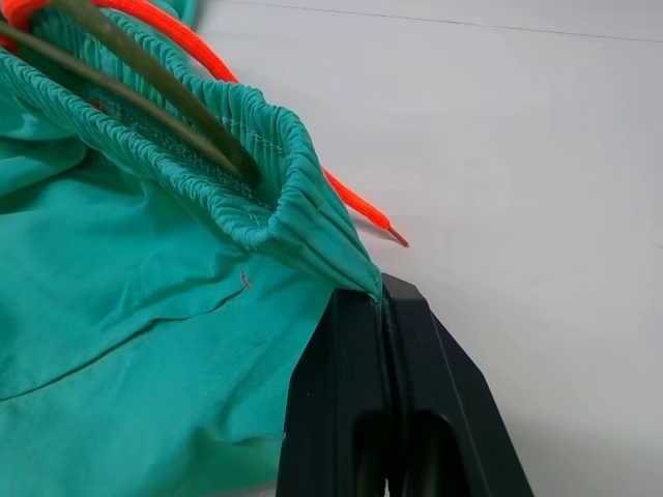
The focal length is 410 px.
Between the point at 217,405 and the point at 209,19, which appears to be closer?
the point at 217,405

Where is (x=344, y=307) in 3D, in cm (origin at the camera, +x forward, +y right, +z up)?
(7.2, 0.3, -1.0)

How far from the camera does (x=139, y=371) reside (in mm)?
132

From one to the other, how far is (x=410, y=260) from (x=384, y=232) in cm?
1.8

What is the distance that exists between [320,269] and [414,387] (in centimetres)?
2.7

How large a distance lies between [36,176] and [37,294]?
0.054 metres

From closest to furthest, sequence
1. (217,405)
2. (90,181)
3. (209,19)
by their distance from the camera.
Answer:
1. (217,405)
2. (90,181)
3. (209,19)

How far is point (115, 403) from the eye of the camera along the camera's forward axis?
0.128 m

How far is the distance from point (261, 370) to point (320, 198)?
0.065 metres

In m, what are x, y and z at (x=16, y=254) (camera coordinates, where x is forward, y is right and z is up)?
(0.154, -0.119, -0.002)

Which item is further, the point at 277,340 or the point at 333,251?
the point at 277,340

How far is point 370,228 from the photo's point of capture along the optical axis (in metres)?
0.183

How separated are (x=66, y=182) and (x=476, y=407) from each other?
0.179 metres

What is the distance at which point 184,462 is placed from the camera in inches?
4.44

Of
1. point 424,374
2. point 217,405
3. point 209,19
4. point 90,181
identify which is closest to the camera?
point 424,374

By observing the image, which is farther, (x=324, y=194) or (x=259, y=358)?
(x=259, y=358)

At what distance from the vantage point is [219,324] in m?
0.132

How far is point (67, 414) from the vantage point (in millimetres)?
130

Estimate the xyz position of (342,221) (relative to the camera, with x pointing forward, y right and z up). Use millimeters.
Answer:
(76, 3, 5)

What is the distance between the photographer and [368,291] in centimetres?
7.6

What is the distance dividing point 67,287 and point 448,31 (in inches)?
11.50

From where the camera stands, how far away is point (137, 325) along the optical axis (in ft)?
0.458

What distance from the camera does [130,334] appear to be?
13.9 cm
